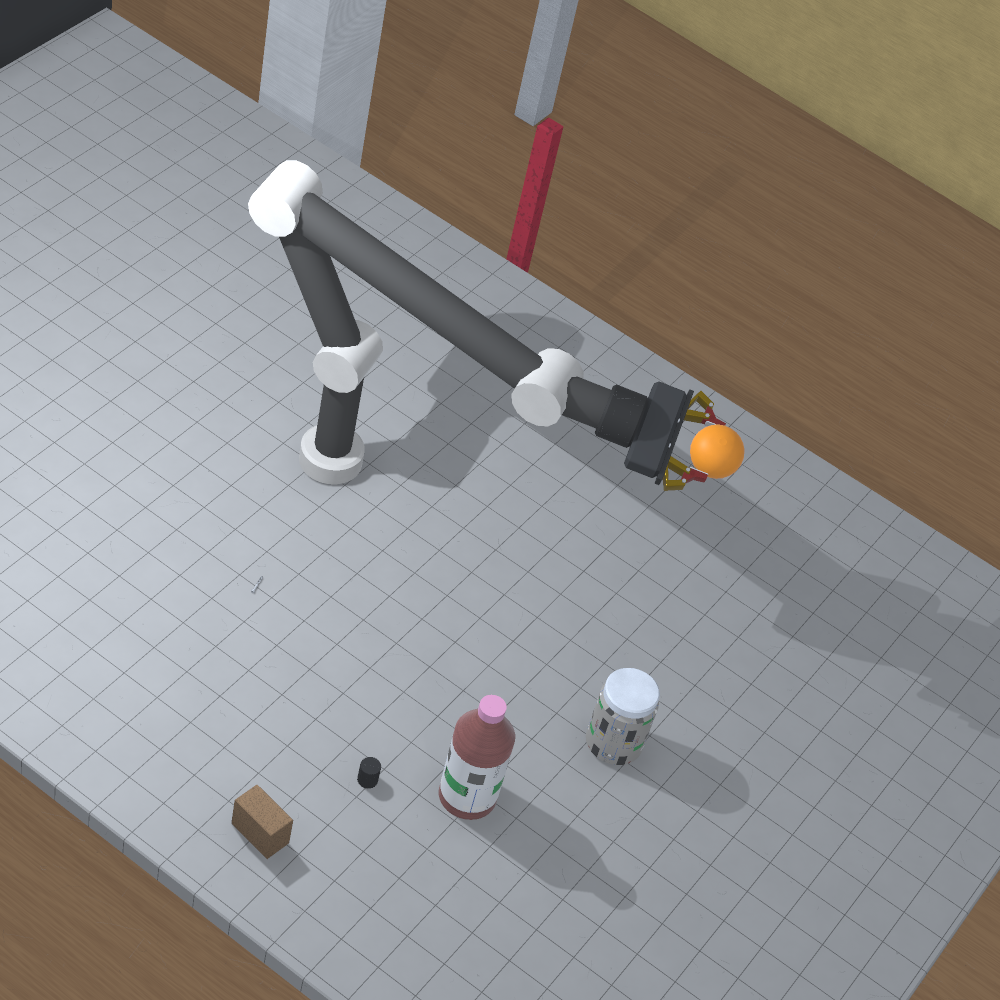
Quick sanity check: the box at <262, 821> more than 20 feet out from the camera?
No
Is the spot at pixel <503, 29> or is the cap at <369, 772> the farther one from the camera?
The spot at pixel <503, 29>
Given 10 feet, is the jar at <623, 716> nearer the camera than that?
Yes
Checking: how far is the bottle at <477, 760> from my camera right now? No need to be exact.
8 feet
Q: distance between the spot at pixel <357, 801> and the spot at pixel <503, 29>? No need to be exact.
9 feet
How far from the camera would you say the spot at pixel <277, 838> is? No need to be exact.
8 feet
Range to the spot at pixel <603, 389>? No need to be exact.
8 feet
